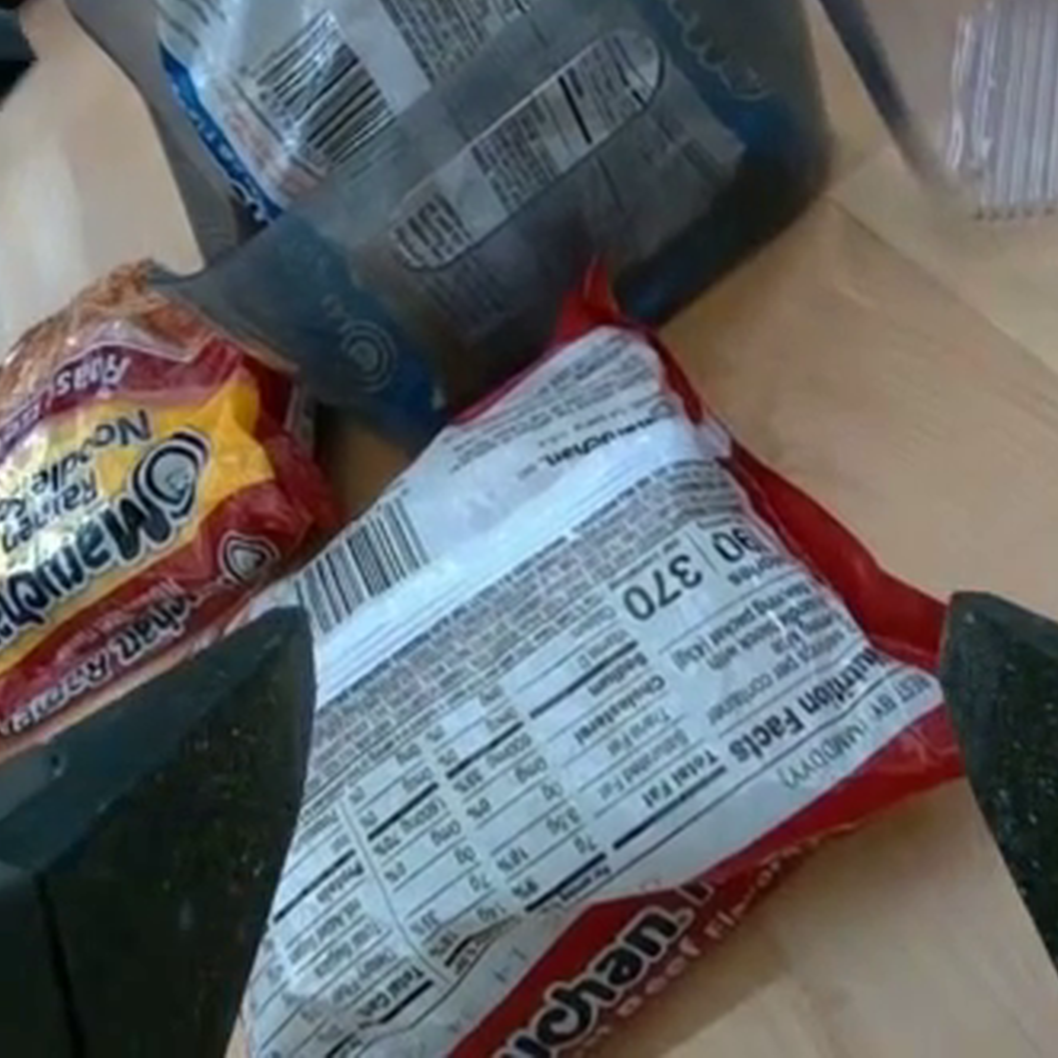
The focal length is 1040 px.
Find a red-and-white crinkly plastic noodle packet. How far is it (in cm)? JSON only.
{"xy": [634, 695], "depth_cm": 15.3}
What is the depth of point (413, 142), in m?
0.20
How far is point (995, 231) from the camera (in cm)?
20.9
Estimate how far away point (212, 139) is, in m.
0.21
